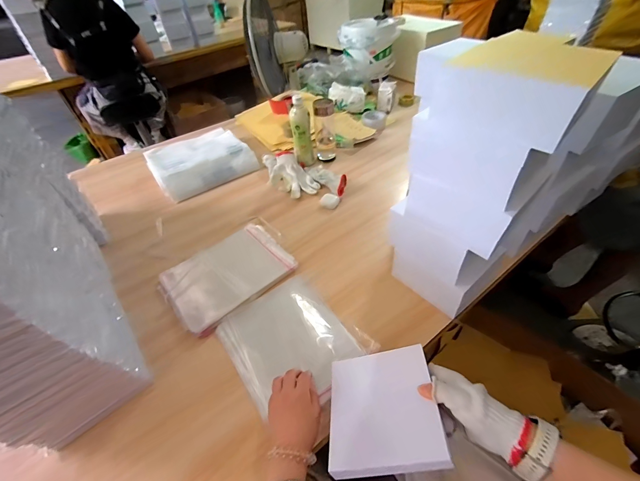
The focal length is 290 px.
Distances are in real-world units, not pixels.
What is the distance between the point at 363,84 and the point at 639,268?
5.013 feet

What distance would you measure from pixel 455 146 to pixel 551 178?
0.812ft

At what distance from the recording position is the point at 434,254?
0.505 metres

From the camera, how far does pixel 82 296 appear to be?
1.482ft

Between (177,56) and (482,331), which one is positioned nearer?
(482,331)

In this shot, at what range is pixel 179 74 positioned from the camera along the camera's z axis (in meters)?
2.173

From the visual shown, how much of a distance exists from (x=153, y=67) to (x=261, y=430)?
7.831ft

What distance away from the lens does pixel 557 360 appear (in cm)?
84.9

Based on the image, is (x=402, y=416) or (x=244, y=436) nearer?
(x=402, y=416)

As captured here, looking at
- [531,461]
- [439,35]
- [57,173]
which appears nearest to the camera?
[531,461]

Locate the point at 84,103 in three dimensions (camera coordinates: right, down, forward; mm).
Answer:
(-1481, -863, 1835)

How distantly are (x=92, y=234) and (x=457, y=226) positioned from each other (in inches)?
32.53

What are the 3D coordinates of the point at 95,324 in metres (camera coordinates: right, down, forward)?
(-0.344, 0.129, 0.447)

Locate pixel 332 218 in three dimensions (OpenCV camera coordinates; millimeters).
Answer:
(33, -58, 782)

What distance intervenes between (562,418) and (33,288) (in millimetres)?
1230

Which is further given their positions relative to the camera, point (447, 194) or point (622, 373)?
point (622, 373)

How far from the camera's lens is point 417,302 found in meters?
0.570

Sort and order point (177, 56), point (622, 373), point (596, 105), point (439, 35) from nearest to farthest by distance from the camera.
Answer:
point (596, 105) → point (622, 373) → point (439, 35) → point (177, 56)

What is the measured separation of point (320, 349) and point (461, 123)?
42.9 centimetres

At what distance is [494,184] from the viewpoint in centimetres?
37.3

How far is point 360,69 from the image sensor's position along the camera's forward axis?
1347 millimetres

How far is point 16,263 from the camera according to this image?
1.101ft

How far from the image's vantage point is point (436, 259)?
507 millimetres
